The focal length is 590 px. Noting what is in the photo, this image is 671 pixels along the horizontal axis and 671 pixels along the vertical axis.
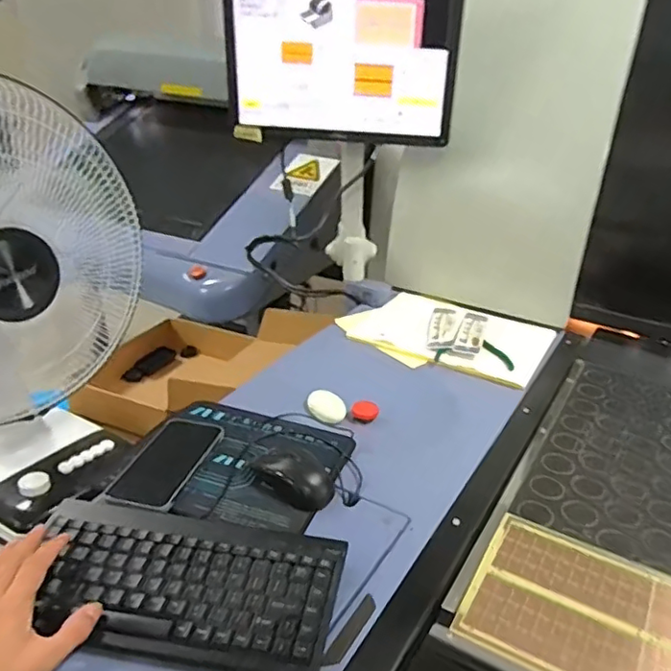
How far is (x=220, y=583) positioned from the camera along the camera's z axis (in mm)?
515

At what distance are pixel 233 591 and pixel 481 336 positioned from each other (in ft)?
2.225

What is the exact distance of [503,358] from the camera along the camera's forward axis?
0.976 meters

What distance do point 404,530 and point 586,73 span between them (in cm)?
86.2

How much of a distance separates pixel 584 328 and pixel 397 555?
30.02 inches

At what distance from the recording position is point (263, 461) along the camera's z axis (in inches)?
26.92

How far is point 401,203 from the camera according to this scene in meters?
1.230

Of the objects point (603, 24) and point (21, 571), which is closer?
point (21, 571)

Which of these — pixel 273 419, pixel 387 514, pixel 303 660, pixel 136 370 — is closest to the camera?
pixel 303 660

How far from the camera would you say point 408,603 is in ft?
1.737

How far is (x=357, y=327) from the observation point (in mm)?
1067

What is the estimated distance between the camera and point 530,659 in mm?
482

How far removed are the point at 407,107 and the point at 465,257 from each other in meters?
0.303

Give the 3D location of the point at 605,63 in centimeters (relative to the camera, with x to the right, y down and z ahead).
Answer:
(45.5, -44.8, 104.1)

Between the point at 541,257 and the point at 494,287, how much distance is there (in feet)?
0.347

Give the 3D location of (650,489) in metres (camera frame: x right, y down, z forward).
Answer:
(0.390, 0.191, 0.697)

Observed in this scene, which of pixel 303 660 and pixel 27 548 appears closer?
pixel 303 660

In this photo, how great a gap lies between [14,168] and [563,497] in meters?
0.881

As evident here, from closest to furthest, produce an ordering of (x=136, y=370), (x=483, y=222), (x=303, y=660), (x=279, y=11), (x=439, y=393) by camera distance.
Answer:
(x=303, y=660) < (x=439, y=393) < (x=279, y=11) < (x=483, y=222) < (x=136, y=370)

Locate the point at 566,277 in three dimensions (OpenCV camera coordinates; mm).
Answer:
(431, -101, 1104)

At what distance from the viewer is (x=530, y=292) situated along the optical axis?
1148 millimetres

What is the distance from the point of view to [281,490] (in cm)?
67.1
